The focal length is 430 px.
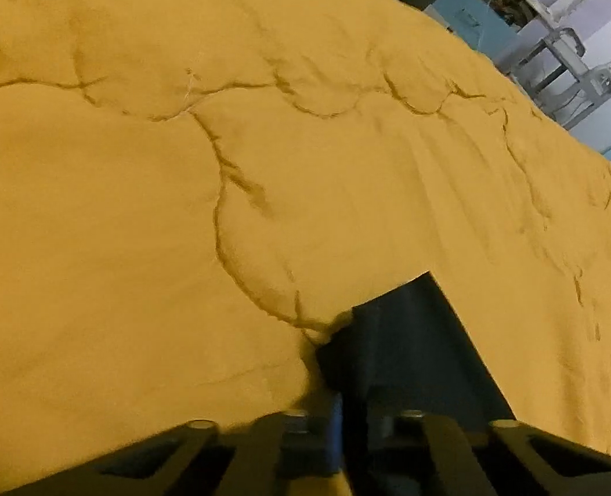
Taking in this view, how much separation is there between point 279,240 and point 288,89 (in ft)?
0.383

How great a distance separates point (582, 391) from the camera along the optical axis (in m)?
0.319

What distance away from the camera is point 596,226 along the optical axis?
58.6 cm

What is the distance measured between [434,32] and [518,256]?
269mm

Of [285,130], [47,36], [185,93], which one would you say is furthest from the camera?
[285,130]

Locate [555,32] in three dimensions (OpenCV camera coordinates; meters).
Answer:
(0.888, -0.832, 1.271)

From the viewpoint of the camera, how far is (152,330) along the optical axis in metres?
0.137

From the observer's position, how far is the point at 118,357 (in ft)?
0.407

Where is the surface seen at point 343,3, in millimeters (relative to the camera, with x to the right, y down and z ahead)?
(28, -217, 339)

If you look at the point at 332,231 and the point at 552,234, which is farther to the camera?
the point at 552,234

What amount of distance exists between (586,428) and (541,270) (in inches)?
6.17

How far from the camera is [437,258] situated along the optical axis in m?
0.276

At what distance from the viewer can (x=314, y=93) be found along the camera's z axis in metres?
0.281

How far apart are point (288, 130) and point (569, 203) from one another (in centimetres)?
46.0

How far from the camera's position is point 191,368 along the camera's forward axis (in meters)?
0.139

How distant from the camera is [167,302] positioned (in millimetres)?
146

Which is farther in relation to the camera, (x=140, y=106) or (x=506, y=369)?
(x=506, y=369)

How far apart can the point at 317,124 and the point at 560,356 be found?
0.278 metres

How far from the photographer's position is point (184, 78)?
20.5 cm

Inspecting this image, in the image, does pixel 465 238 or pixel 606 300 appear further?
pixel 606 300

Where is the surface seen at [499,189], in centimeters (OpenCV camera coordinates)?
(18.9, -6.1, 39.5)

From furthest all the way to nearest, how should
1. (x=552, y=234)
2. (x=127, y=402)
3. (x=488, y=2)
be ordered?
1. (x=488, y=2)
2. (x=552, y=234)
3. (x=127, y=402)

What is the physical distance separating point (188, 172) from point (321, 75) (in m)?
0.152
